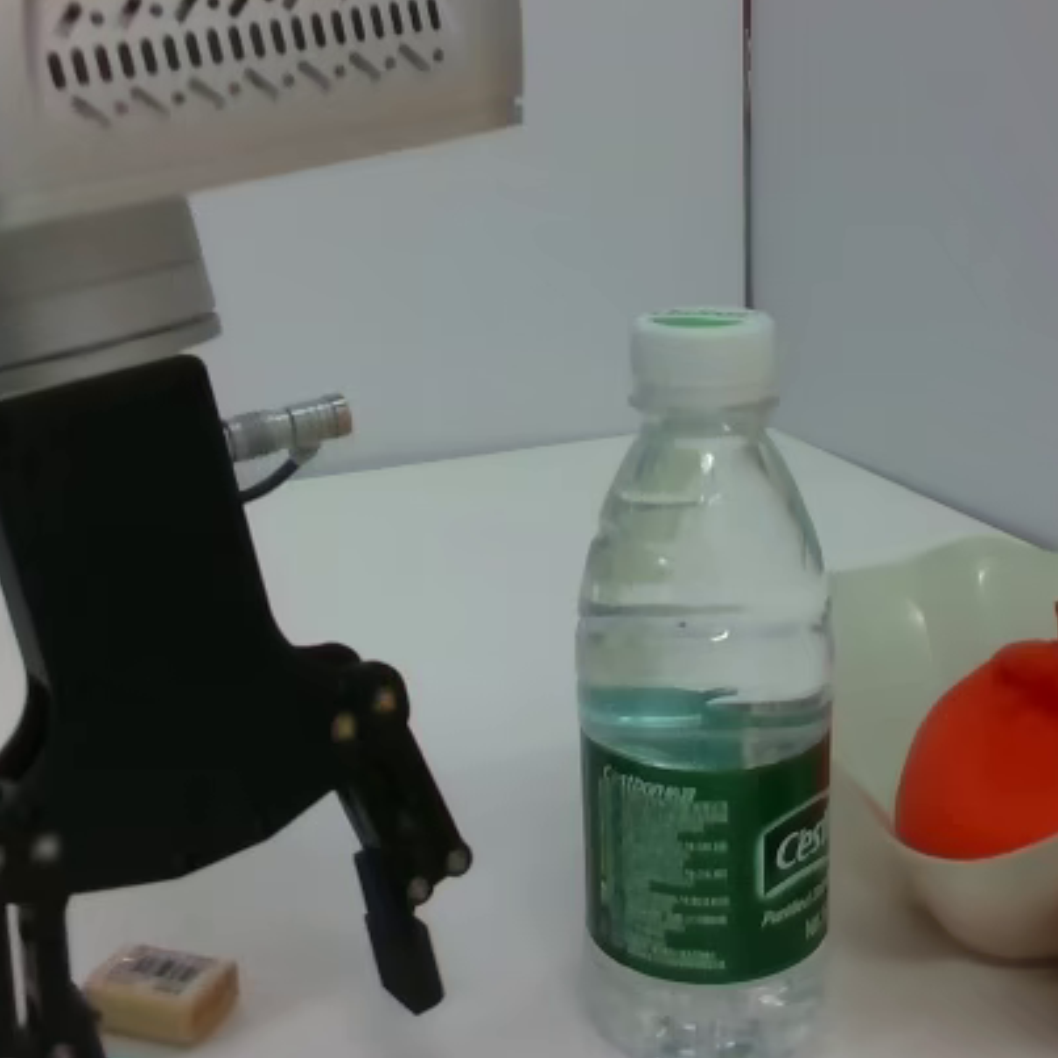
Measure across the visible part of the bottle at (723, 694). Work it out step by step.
Real size ~ 5.7 cm
Opposite edges: (578, 694), (830, 694)
Size in pixels = 830 - 578 = 252 px
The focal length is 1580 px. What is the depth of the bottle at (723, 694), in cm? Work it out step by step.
Distance = focal length * real size / size in pixels = 1580 * 5.7 / 252 = 35.7 cm
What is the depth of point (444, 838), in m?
0.345
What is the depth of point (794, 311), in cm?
92.0
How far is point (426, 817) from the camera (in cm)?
33.9
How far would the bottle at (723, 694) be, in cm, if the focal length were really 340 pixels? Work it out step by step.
Distance = focal length * real size / size in pixels = 340 * 5.7 / 252 = 7.7 cm
